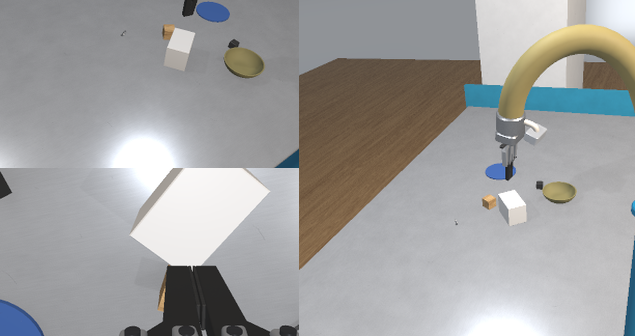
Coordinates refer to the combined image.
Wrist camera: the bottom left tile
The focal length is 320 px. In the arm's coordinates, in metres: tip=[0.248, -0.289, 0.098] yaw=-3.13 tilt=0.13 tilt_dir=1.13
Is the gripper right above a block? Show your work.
Block: pixel (197, 205)
Where the gripper would land: (188, 226)
Offset right in the image: about 0.005 m
Offset up in the image: about 0.015 m
Image right, in the arm's axes = (cos(yaw), sin(yaw)) = (cos(-3.13), sin(-3.13)) = (-1.000, -0.012)
Image up, in the arm's axes = (-sin(yaw), cos(yaw)) = (0.012, -1.000)
Move = offset right * image right + offset up * image up = 0.005 * (-1.000, -0.012) + 0.015 * (0.012, -1.000) = (-0.005, -0.015) m
Goal = tip + move = (0.248, -0.289) + (-0.005, -0.015) = (0.243, -0.304) m
Length of the move = sqrt((-0.005)^2 + (-0.015)^2) = 0.016 m
Lined up (within 0.02 m)? 0.016 < 0.02, so yes
